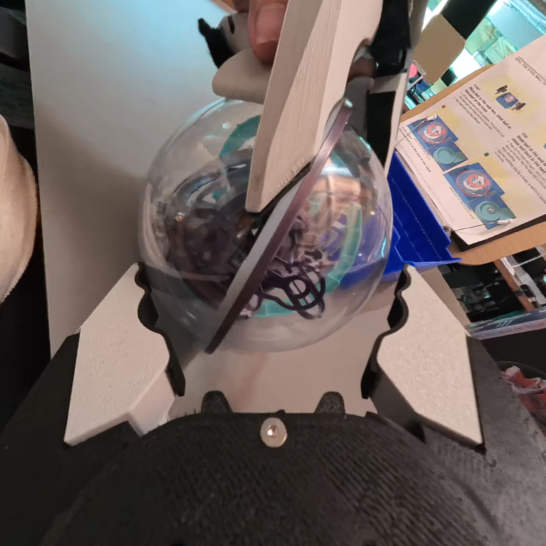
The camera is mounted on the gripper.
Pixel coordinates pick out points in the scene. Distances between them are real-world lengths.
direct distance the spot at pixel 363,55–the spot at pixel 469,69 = 6396 mm
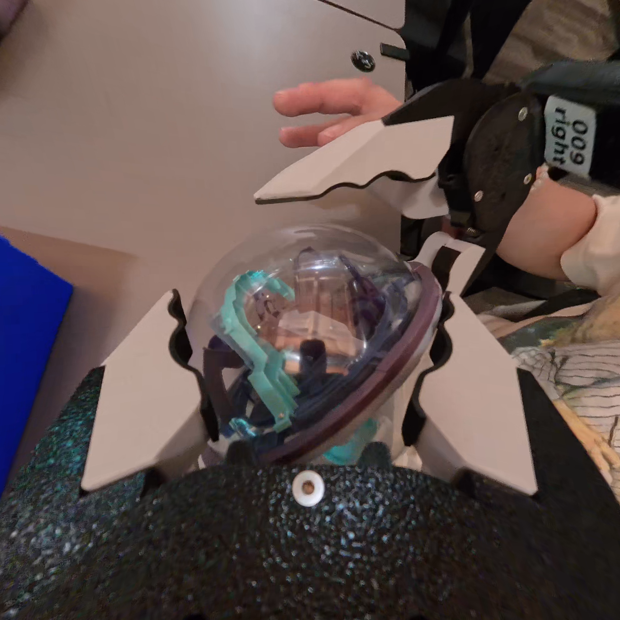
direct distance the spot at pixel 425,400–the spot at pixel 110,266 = 272 mm
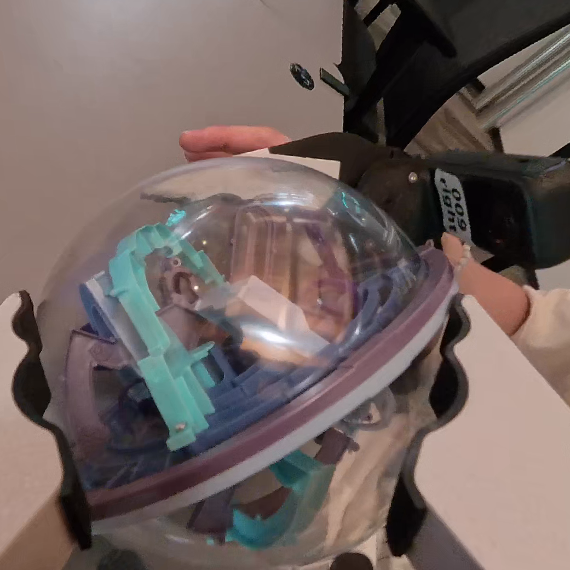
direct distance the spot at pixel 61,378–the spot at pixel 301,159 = 159 mm
